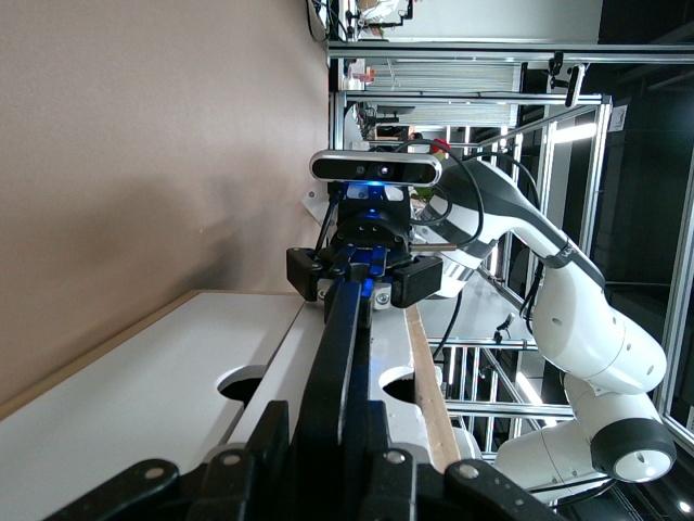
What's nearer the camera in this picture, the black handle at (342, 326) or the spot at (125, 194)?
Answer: the black handle at (342, 326)
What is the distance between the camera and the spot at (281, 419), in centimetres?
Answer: approximately 14.7 centimetres
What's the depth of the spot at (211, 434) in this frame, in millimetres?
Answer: approximately 179 millimetres
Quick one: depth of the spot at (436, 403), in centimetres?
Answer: approximately 19.9 centimetres
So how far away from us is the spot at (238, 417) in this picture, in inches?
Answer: approximately 7.7 inches
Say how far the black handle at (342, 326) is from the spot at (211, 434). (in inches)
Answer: approximately 2.9 inches
